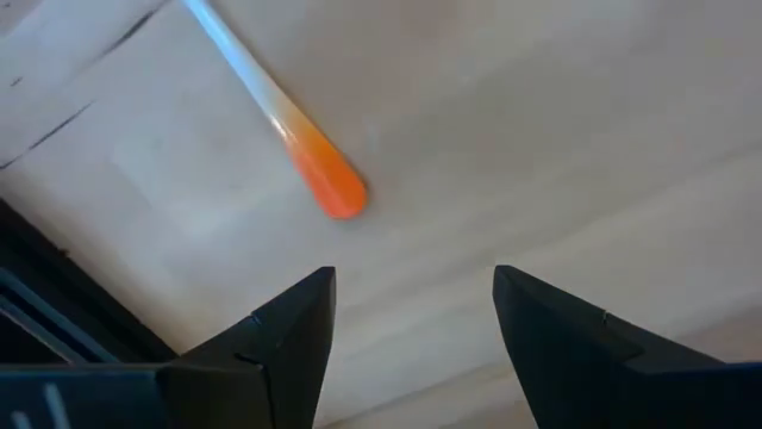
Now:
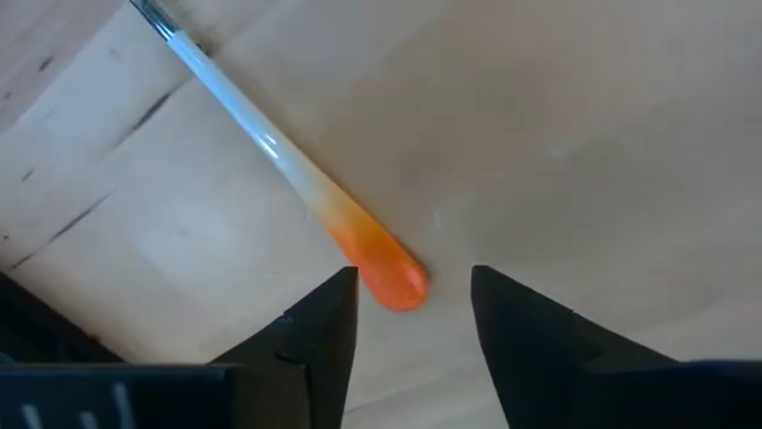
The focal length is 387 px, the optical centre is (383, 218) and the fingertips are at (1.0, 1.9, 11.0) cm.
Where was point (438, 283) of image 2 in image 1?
[375, 193]
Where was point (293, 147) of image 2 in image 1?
[257, 66]
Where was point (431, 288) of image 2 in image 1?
[369, 198]
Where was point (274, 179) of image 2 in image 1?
[241, 94]
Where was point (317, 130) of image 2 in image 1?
[277, 51]
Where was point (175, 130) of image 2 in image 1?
[156, 47]
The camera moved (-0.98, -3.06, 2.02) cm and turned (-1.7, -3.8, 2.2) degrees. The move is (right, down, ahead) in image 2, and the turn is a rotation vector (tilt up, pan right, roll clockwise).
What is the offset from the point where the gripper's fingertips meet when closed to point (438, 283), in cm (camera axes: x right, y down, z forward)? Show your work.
In image 1: (375, 193)
Lens distortion: small
With the camera's turn undone = (375, 193) rotated by (1.7, 3.8, -2.2) degrees = (400, 181)
Shift in y = 181 − 283 = -102 px
Pixels from centre = 181 − 218 = -37 px
Depth = (focal length × move down − pixels from centre × move ahead) / shift = (387 × (-3.06) − (-37) × 2.02) / (-102) = (-1184.22 − (-74.74)) / (-102) = -1109.48 / (-102) = 10.9 cm
Right of the camera = (x − centre x) × depth / focal length = (438 − 383) × 10.9 / 387 = 1.5 cm
Down from the camera = (y − centre y) × depth / focal length = (283 − 218) × 10.9 / 387 = 1.8 cm
Offset = (right, down, depth) − fingertips = (1.5, 1.8, 10.9) − (1.0, 1.9, 11.0) = (0.5, -0.1, -0.1) cm
Would the fingertips close on that exact spot? yes
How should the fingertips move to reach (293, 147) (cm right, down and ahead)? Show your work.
In image 1: (257, 66)
Lens distortion: small
With the camera's turn undone = (257, 66) rotated by (1.7, 3.8, -2.2) degrees = (278, 60)
Shift in y = 60 − 147 = -87 px
Pixels from centre = 60 − 218 = -158 px
Depth = (focal length × move down − pixels from centre × move ahead) / shift = (387 × (-3.06) − (-158) × 2.02) / (-87) = (-1184.22 − (-319.16)) / (-87) = -865.06 / (-87) = 9.9 cm
Right of the camera = (x − centre x) × depth / focal length = (293 − 383) × 9.9 / 387 = -2.3 cm
Down from the camera = (y − centre y) × depth / focal length = (147 − 218) × 9.9 / 387 = -1.8 cm
Offset = (right, down, depth) − fingertips = (-2.3, -1.8, 9.9) − (1.0, 1.9, 11.0) = (-3.3, -3.7, -1.1) cm
Would the fingertips close on that exact spot? no
